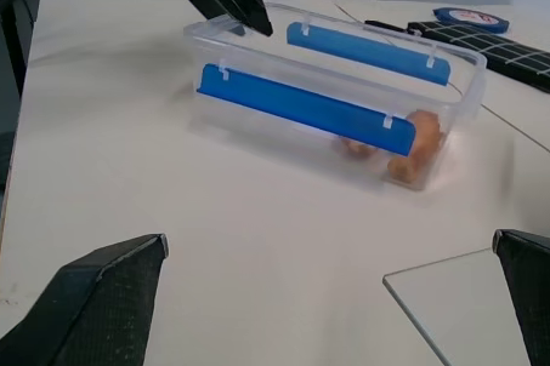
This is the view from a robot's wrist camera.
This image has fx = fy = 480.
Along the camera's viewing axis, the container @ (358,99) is 304 millimetres out.
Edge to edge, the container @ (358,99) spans 182 millimetres.
